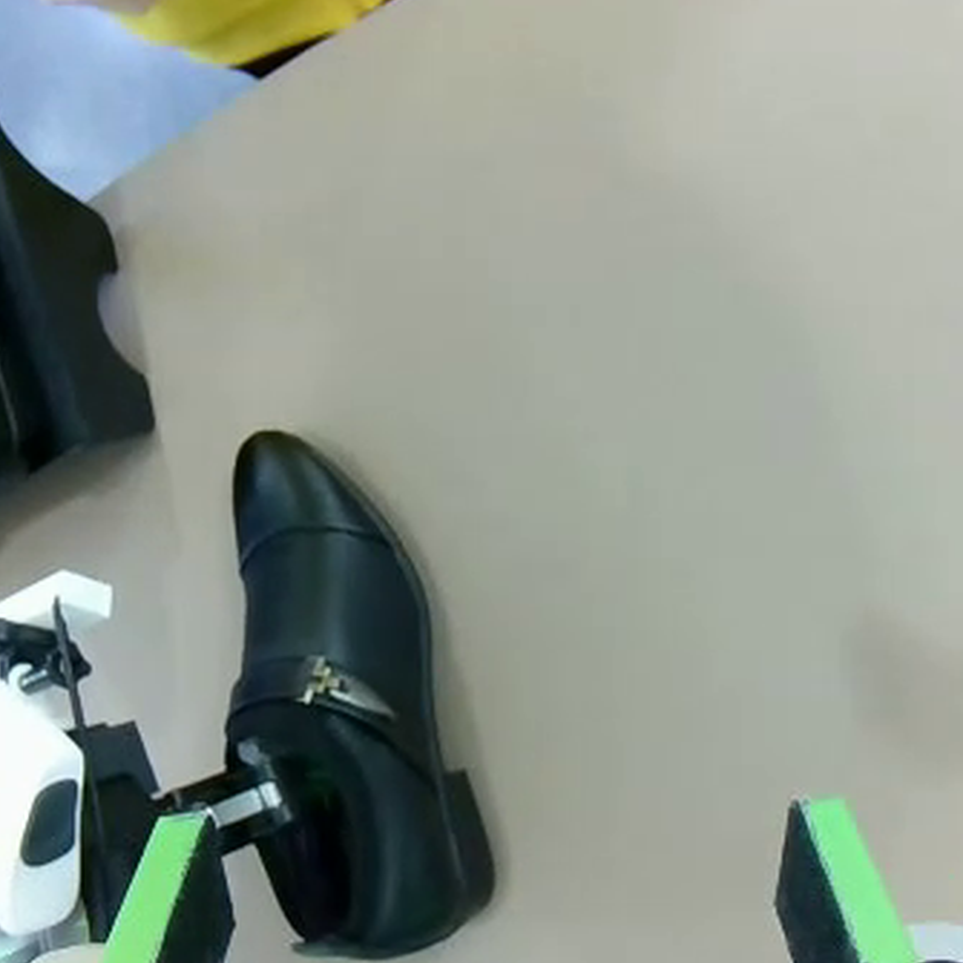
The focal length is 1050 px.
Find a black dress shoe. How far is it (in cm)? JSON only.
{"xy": [383, 869], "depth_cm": 44.7}
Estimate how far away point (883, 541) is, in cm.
43.0
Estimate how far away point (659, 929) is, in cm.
46.1
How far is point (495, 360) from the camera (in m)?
0.518
